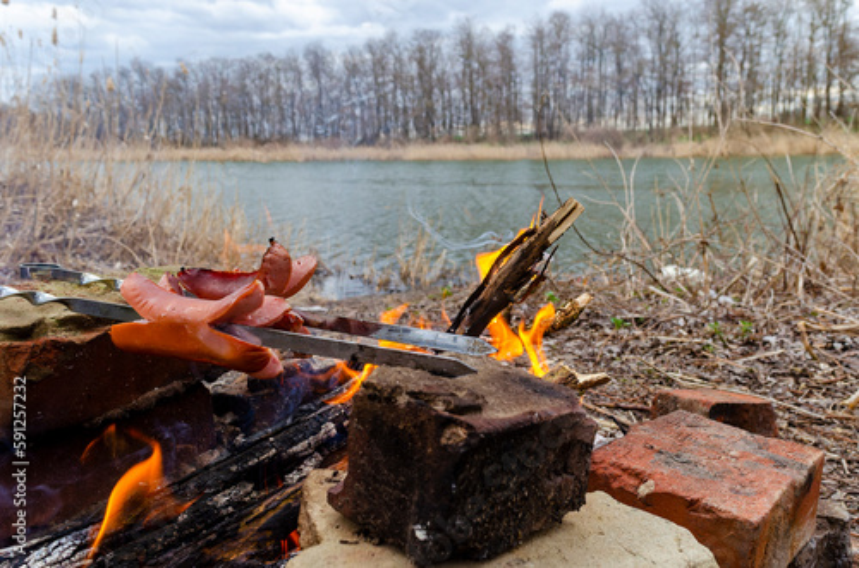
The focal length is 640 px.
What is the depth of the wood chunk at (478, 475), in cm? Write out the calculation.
Opposite edges: (329, 490), (587, 488)
True span ≈ 14.6 cm
Apparent span = √((587 - 329)² + (490 - 488)²) = 258 px
Depth = focal length × true span / apparent span = 640 × 14.6 / 258 = 36.2 cm
